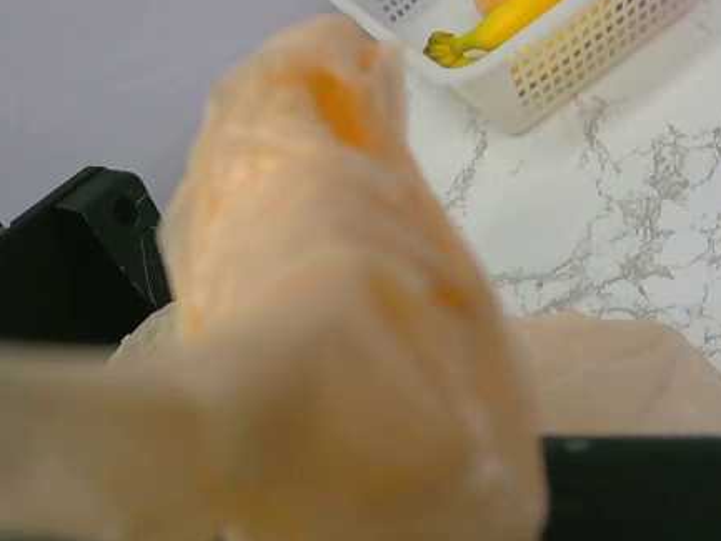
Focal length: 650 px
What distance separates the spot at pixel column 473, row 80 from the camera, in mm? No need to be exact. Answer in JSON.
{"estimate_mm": 452}
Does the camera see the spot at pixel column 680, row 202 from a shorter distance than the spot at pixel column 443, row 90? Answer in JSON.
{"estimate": true}
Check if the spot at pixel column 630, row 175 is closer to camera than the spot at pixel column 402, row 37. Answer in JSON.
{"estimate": true}
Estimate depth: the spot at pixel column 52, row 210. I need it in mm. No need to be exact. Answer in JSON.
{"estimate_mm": 165}
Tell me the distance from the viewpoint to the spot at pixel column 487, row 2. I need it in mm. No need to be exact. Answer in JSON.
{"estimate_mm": 563}
